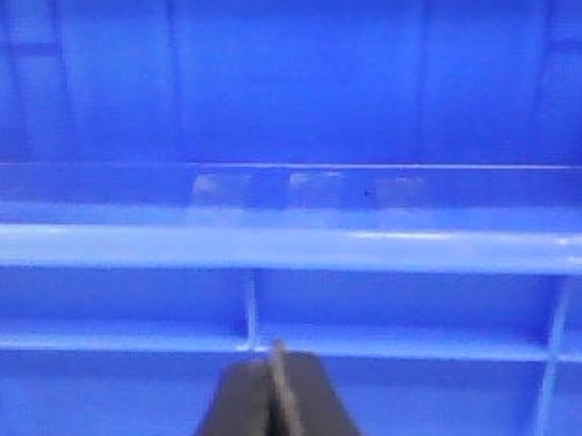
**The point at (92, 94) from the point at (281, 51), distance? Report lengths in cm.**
about 11.0 cm

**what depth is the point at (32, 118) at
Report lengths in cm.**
about 51.9 cm

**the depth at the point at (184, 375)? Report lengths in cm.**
about 22.1 cm

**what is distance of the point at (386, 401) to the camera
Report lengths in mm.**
about 222 mm

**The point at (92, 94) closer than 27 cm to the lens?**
no

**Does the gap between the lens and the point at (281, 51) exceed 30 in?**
no

